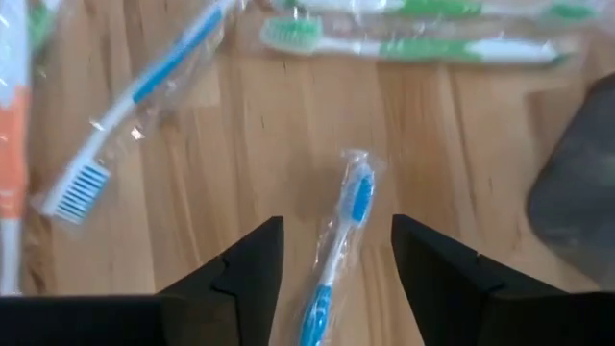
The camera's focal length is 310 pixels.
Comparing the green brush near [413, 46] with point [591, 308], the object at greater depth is the green brush near [413, 46].
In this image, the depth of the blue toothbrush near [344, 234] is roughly 16.3 cm.
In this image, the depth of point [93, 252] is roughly 14.7 cm.
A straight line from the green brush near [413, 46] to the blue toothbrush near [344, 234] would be 11.1 cm long.
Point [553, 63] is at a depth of 19.0 cm.
